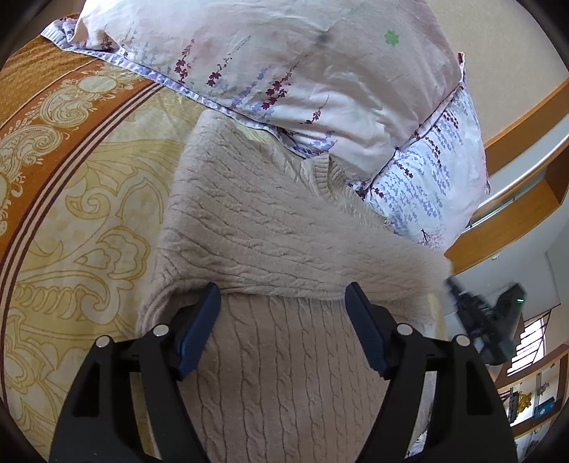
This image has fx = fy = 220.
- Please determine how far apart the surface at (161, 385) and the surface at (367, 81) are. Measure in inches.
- ~12.0 inches
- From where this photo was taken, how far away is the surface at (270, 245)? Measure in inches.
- ~5.9 inches
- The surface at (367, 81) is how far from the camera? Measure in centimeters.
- ~20.0 centimeters
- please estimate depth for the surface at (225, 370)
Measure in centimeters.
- ~9.6 centimeters
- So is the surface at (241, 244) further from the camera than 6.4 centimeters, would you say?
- yes
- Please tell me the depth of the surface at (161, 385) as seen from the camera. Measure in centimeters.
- ~4.5 centimeters
